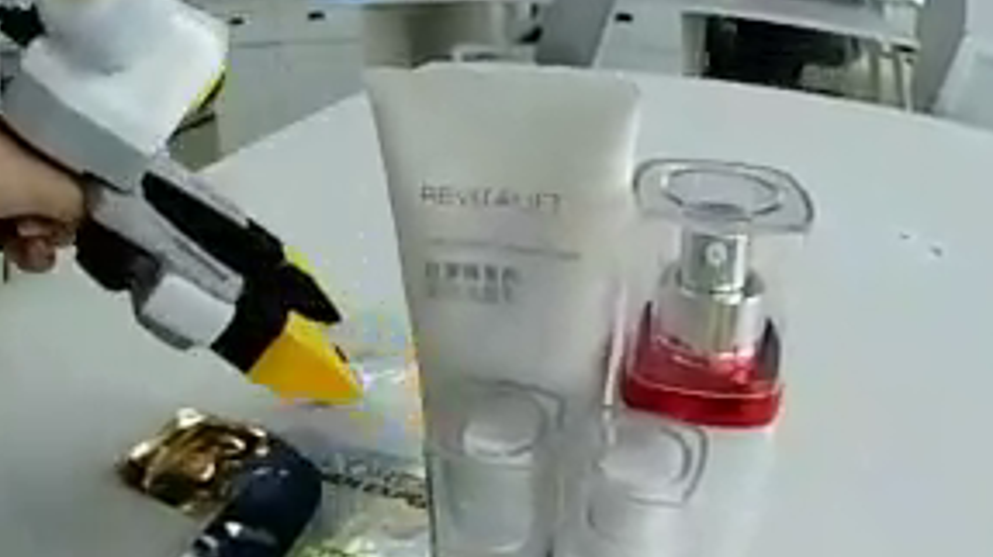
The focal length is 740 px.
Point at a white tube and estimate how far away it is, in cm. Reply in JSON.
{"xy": [510, 157], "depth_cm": 14.8}
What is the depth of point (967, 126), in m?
0.815
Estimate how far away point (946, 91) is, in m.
0.854
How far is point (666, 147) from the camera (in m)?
0.702
